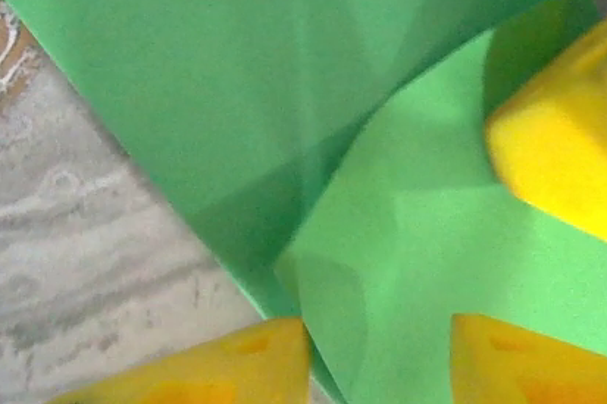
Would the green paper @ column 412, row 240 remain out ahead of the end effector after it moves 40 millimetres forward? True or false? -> false
